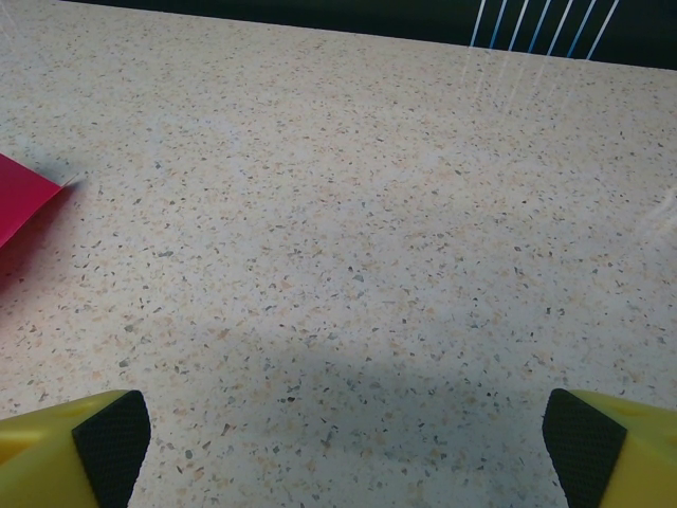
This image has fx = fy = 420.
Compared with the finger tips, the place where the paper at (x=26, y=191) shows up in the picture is higher.
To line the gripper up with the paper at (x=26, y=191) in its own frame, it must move 0.3 inches up.
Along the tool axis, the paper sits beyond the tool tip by 5.8 inches.
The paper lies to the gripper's left.
